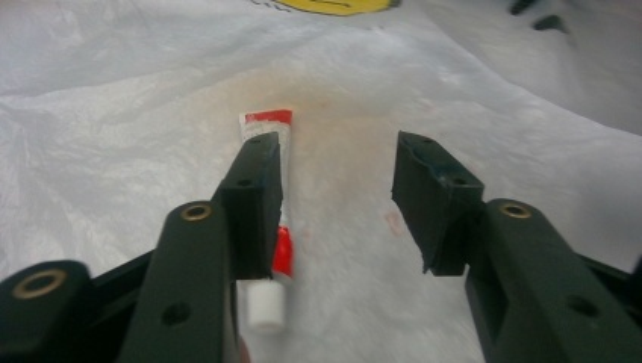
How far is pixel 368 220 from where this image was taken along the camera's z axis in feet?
0.553

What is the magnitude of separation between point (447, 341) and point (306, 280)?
64 millimetres

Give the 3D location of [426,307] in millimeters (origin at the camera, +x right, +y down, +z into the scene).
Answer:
(46, 55, 144)

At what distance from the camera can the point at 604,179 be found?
206mm

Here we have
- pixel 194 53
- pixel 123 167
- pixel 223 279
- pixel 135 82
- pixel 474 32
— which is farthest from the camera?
pixel 474 32

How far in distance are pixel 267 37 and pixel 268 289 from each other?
206mm

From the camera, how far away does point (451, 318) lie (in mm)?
142

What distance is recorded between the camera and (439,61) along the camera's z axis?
269mm

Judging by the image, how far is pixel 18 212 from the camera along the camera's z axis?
150 mm

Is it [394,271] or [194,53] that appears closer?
[394,271]

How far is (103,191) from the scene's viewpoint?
0.160m

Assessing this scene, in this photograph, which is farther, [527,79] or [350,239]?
[527,79]

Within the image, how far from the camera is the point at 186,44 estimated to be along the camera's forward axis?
0.243 metres

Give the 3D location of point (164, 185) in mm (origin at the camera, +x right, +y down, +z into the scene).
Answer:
(-80, 2, 167)

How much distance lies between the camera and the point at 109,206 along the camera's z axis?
155 millimetres

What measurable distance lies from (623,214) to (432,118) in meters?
0.122

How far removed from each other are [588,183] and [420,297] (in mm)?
142

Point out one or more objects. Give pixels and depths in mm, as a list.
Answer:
- small red-and-white tube [283,254]: 140 mm
